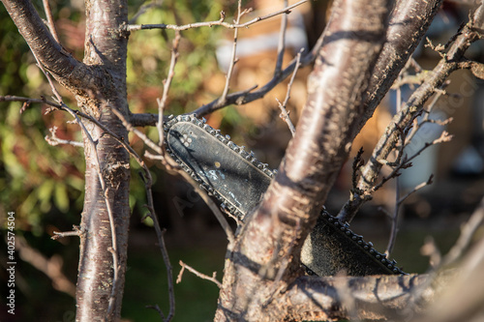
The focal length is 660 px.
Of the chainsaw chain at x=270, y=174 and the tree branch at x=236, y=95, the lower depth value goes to the chainsaw chain.
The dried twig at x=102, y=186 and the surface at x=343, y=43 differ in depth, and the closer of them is the surface at x=343, y=43.
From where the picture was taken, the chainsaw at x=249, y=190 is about 84.8 cm away.
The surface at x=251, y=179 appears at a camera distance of 84.7 cm.
